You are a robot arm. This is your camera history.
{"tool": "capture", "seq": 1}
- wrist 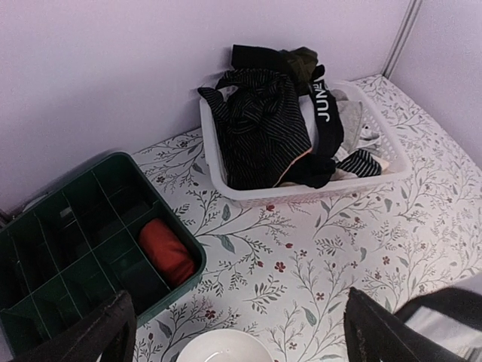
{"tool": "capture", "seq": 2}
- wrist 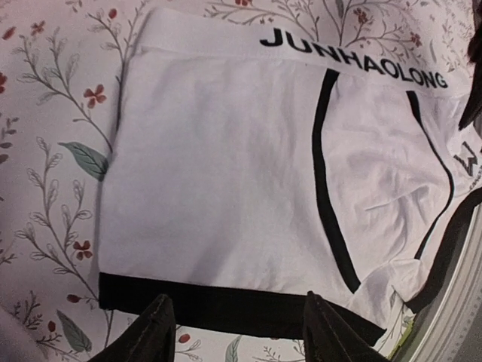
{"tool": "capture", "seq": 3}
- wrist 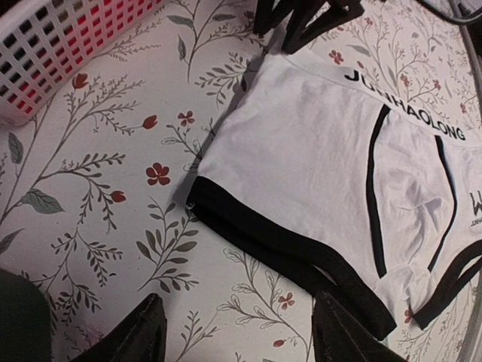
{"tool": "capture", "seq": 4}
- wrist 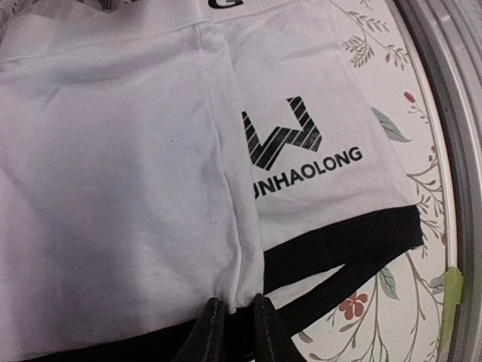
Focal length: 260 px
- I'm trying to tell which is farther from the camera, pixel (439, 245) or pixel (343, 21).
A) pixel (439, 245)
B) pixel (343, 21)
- B) pixel (343, 21)
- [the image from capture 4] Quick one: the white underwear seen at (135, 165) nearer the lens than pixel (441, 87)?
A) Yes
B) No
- A) Yes
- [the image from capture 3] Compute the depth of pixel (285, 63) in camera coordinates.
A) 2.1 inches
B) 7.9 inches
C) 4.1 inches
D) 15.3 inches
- B) 7.9 inches
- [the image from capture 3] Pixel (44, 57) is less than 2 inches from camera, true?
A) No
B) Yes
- A) No
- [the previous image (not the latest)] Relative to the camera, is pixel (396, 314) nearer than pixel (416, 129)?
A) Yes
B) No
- A) Yes
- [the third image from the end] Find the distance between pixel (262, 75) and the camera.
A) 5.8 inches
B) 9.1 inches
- A) 5.8 inches
